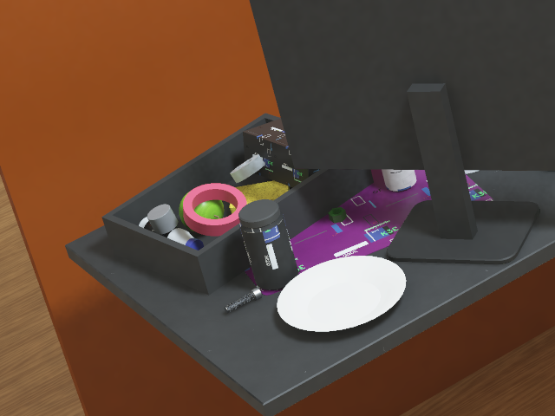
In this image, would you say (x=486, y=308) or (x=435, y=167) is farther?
(x=486, y=308)

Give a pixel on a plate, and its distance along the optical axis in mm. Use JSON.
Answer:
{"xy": [341, 293], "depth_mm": 3181}

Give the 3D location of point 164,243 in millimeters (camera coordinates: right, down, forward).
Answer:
(-184, 57, 3301)

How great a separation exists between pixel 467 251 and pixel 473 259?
2.5 centimetres

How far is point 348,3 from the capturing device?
309.0 cm

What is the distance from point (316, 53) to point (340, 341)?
0.45m

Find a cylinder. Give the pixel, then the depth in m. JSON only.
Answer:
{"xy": [162, 219], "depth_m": 3.370}

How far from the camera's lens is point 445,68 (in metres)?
3.08

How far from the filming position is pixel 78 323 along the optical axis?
3823 mm

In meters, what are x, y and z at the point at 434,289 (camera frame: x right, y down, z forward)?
(0.242, 0.127, 3.135)

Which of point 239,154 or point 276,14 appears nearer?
point 276,14

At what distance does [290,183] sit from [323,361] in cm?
48.9

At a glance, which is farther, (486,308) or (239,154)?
(486,308)

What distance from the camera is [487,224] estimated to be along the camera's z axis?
324.1 centimetres

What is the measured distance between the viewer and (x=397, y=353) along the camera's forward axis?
4.25 metres

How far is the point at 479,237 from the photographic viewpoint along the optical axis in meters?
3.21

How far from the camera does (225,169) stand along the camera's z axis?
3.56 metres

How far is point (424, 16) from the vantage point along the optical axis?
3.05m

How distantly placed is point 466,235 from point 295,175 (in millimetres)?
359
